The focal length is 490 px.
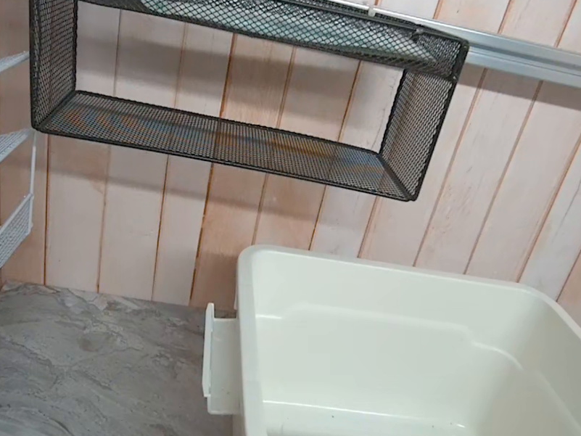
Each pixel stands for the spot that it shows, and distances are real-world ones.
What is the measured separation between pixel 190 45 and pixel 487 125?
1.161 feet

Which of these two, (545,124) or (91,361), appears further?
(545,124)

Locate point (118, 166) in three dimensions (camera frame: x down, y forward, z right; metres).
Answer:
(-0.056, 0.554, -0.204)

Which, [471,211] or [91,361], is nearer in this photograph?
[91,361]

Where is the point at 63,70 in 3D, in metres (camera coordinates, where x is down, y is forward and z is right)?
(-0.128, 0.428, -0.211)

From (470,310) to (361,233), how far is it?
0.158 metres

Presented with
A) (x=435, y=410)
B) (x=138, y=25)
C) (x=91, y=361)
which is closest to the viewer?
(x=138, y=25)

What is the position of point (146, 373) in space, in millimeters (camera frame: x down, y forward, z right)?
(160, 532, -162)

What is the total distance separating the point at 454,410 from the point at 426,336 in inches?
4.01

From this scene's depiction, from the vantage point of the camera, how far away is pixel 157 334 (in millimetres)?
584

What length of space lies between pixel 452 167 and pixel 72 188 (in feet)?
1.495

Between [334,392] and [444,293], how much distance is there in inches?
6.08

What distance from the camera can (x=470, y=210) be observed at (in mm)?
635

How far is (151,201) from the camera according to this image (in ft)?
1.892

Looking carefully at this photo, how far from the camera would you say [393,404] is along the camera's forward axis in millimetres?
563

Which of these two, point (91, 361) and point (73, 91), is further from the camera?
point (91, 361)

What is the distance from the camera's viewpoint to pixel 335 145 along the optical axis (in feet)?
1.665

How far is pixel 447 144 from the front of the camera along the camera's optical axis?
0.595 m

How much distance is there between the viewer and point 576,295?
708mm

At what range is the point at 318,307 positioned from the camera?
0.502 metres

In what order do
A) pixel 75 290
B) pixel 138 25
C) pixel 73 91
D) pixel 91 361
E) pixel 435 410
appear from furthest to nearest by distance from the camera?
1. pixel 75 290
2. pixel 435 410
3. pixel 91 361
4. pixel 138 25
5. pixel 73 91

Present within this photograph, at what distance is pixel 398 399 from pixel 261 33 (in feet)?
1.305

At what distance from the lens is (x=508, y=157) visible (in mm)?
611
